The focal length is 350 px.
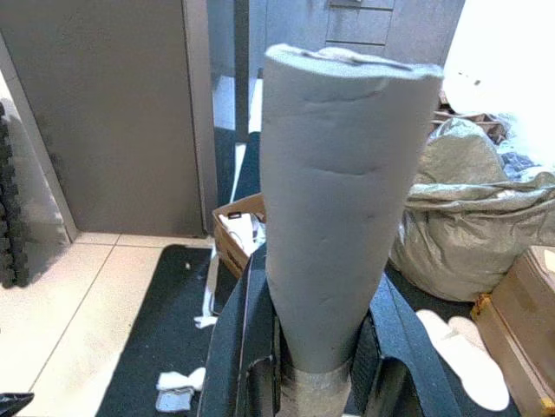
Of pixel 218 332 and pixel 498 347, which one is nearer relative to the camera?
pixel 218 332

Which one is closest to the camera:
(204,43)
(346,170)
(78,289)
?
(346,170)

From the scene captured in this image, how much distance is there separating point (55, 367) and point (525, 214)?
1.265 m

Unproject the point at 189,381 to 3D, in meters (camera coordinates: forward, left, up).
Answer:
(0.865, 0.212, -0.430)

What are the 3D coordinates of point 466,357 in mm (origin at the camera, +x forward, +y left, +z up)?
(940, -507, -403)

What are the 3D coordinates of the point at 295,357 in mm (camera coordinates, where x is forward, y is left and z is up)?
(77, -4, -33)

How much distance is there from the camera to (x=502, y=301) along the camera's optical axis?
93.1cm

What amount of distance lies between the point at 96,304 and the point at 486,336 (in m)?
1.124

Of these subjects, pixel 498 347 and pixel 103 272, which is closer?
pixel 498 347

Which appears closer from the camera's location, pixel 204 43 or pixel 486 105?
pixel 204 43

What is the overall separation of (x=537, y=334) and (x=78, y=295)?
1244 millimetres

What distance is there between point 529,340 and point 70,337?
1180 millimetres

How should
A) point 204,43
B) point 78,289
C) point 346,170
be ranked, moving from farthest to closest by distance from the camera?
point 78,289
point 204,43
point 346,170

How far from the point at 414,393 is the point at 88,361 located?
3.517ft

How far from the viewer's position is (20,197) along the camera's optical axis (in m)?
1.050

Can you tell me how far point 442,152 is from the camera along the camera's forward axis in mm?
991

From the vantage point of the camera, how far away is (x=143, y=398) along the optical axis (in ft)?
2.809

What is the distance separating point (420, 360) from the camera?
0.216ft

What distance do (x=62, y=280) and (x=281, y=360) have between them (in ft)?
4.181

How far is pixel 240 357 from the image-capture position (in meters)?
0.066

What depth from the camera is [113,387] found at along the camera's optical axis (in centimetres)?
87.5

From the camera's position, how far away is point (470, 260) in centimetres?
95.2

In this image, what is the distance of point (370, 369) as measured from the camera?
2.74 inches
